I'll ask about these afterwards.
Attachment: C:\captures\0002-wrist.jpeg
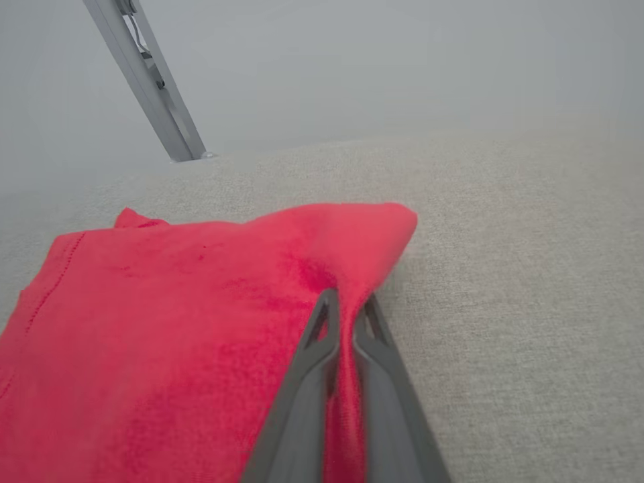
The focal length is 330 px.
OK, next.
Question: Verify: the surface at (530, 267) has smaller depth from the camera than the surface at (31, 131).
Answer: yes

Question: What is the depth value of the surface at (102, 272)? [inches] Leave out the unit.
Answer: 7.3

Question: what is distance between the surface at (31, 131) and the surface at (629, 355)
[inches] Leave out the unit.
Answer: 35.2

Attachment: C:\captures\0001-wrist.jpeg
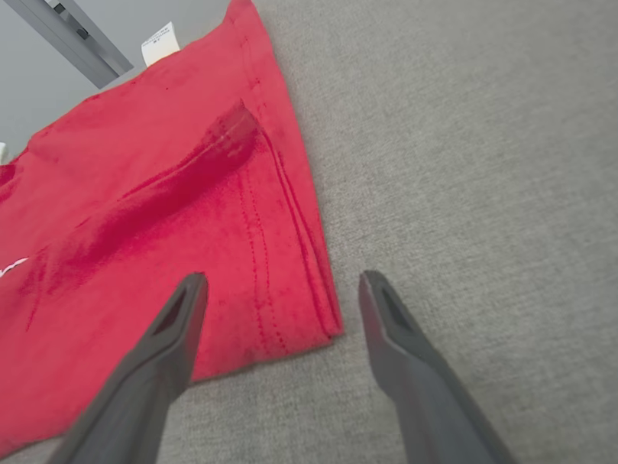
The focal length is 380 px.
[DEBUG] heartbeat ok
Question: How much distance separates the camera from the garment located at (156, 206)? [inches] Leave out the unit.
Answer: 5.9

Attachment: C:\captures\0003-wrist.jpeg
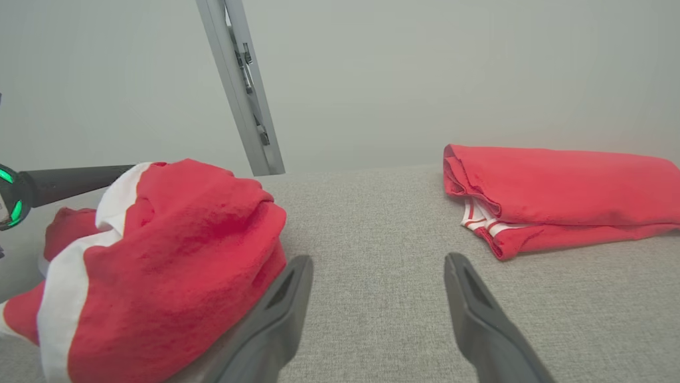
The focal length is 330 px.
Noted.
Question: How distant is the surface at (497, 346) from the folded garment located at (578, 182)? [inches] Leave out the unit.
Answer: 11.1

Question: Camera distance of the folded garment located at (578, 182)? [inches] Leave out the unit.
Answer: 10.9

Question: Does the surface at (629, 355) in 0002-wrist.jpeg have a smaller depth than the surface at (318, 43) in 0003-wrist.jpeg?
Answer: yes

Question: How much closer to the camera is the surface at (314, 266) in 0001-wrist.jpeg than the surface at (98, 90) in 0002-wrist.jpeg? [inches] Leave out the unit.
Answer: 18.3

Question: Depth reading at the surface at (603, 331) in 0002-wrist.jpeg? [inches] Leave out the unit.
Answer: 5.9

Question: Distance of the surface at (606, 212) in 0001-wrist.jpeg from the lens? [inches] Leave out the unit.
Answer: 4.0

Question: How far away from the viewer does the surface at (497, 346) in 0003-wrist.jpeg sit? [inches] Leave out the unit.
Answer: 2.7

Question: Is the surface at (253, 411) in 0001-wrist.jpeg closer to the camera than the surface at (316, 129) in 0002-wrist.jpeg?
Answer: yes

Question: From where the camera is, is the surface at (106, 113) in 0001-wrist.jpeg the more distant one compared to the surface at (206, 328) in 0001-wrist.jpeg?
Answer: yes

